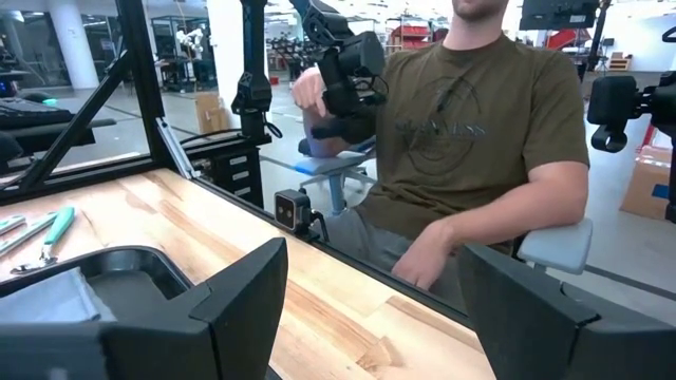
how far is it the surface at (508, 110) to the table at (327, 301)
(in inches) Tell me briefly.
Answer: Somewhere around 17.0 inches.
distance from camera to the table at (327, 301) in inches? Answer in a sentence.
Answer: It's roughly 13.6 inches from the lens.
From where this photo was taken, how far away is the surface at (288, 240) in inches? Answer in a sentence.
Answer: The surface at (288, 240) sits about 18.2 inches away.
How far into the scene is the surface at (417, 116), counting from the camera in inches? Tell me briefly.
Answer: Maybe 25.0 inches.
Depth to the surface at (508, 110), please. (in inches) Answer in a sentence.
Answer: The depth is 21.8 inches.
please estimate depth for the surface at (163, 216)
(in inches) Tell me briefly.
Answer: 20.7 inches from the camera.
how far away is the surface at (288, 240) from the surface at (421, 186)
(in inches) Tell me briefly.
Answer: Approximately 11.6 inches.
